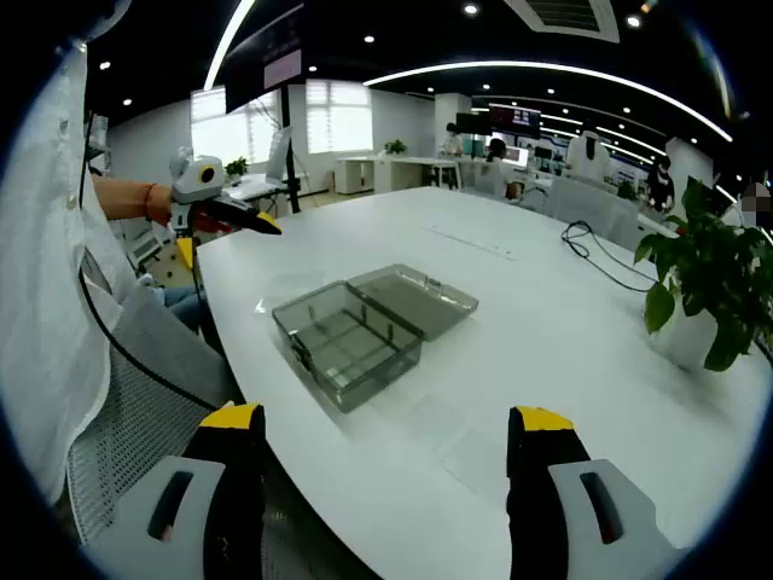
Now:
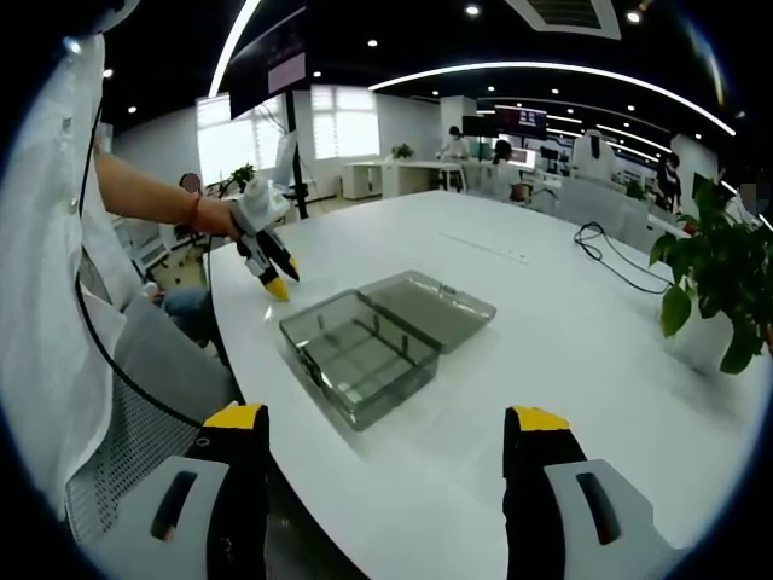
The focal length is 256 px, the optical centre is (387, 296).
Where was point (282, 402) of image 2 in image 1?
[274, 386]
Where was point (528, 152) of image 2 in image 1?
[521, 151]
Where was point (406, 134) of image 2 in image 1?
[400, 130]
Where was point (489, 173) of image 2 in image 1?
[484, 170]
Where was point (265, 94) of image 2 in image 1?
[260, 90]
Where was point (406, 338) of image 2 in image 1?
[391, 327]
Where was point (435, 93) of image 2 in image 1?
[430, 90]
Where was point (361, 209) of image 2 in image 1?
[353, 204]
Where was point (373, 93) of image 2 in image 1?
[368, 89]
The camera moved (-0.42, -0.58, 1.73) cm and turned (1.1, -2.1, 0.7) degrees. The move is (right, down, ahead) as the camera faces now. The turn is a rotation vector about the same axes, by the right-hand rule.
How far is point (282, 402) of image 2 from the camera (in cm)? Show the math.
In image 1: (274, 386)
Lens distortion: too large to triangulate
Depth by eye ≈ 24.5 cm
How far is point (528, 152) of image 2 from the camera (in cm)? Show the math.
In image 1: (521, 151)
Lens distortion: too large to triangulate
Depth by eye ≈ 213.2 cm
